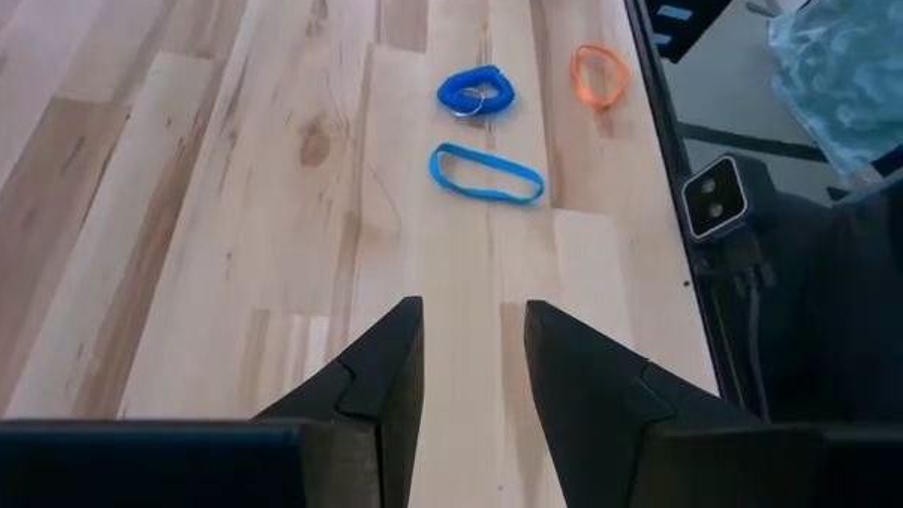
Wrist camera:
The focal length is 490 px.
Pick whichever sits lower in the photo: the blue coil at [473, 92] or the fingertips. In the photo, the fingertips appear lower than the blue coil at [473, 92].
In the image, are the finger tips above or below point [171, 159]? The finger tips appear below point [171, 159] in the image.
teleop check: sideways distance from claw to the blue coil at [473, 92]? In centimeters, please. Roughly 2.2 centimeters right for the blue coil at [473, 92].
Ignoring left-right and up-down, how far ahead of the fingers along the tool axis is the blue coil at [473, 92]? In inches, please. About 10.6 inches, forward only.
